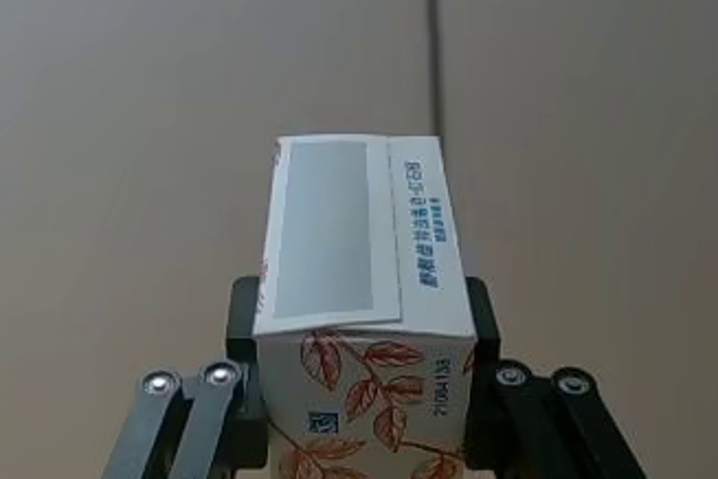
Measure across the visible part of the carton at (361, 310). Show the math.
Actual span: about 3.5 cm
Opposite edges: (257, 313), (467, 307)
Span in pixels = sqrt((467 - 257)^2 + (313 - 307)^2) = 210 px
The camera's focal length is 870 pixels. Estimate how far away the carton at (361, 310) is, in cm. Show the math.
Distance from the camera = focal length * actual span / span in pixels = 870 * 3.5 / 210 = 14.5 cm
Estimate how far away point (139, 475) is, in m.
0.133
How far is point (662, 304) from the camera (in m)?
0.429
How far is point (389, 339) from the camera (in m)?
0.142
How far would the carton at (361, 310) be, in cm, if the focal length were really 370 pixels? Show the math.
Distance from the camera = focal length * actual span / span in pixels = 370 * 3.5 / 210 = 6.2 cm
